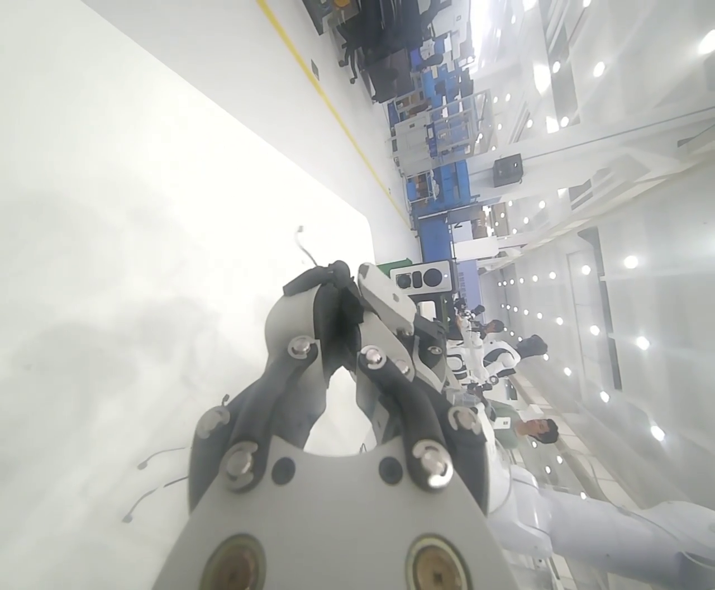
**How far from the surface at [422, 253] is the surface at [79, 16] in meters?**
approx. 6.32 meters

**Range to the surface at [376, 38] in meters?**
approx. 2.99 meters

**How far from the camera would you say the surface at [599, 267] is in meters?**
approx. 4.77 meters

**How far off is the surface at [48, 284] from whoever took this picture in meters?**
approx. 0.16 meters

**Depth check: which is nearer the camera, the surface at [79, 16] or the surface at [422, 253]?**
the surface at [79, 16]

**From where this photo was taken, how far away is the surface at [295, 44] in meters?**
approx. 1.91 meters

**For this image, determine the depth of the surface at [327, 62]. Measure in meters.**
approx. 2.46 meters

